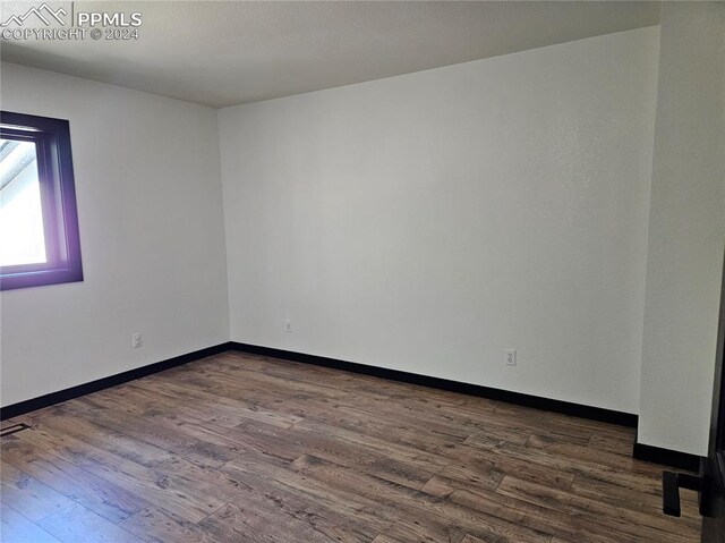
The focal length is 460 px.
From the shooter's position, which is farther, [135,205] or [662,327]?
[135,205]

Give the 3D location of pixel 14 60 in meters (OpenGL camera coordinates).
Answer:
(-2.31, 1.40, -3.05)

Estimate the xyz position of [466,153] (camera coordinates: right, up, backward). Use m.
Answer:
(0.75, 0.86, -3.33)

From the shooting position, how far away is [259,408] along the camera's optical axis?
3336 mm

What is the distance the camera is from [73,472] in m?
2.50

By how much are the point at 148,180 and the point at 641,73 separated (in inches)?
149

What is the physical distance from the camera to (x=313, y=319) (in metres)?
4.28

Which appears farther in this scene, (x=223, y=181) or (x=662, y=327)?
(x=223, y=181)

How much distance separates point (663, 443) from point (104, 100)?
4.47m

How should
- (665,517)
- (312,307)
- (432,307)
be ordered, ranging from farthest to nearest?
(312,307) > (432,307) > (665,517)

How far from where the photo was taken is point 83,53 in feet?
9.66

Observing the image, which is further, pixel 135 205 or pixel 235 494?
pixel 135 205

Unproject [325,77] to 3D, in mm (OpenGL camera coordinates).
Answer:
(-287, 1508, -3572)

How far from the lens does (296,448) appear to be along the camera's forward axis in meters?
2.74

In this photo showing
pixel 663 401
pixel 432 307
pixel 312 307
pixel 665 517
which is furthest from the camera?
pixel 312 307

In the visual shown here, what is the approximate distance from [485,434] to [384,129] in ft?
7.77

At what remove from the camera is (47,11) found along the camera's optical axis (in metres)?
2.36

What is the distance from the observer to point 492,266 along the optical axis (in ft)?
10.9

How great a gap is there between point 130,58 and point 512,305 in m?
3.09

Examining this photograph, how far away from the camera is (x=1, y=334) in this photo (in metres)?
3.13

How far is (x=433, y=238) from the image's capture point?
354cm

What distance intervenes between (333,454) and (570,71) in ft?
9.11

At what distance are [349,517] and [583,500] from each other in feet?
3.66
